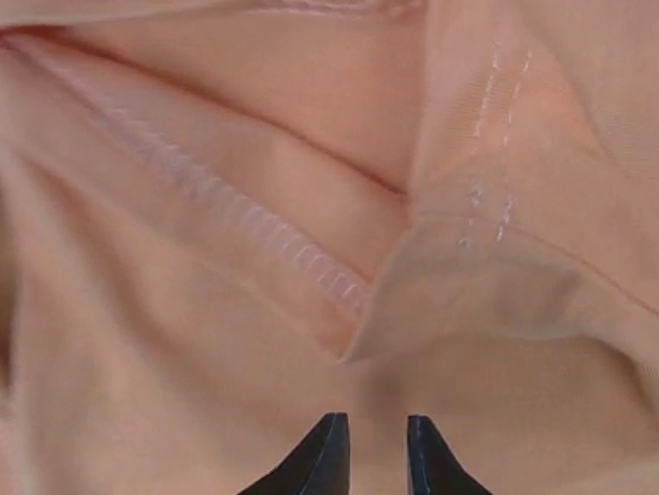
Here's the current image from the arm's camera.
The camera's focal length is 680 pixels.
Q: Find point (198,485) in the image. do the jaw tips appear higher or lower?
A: Higher.
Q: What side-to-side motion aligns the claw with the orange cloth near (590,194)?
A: Right 4.3 cm.
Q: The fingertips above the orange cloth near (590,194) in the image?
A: No.
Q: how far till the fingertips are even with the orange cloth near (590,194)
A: 2.6 cm.
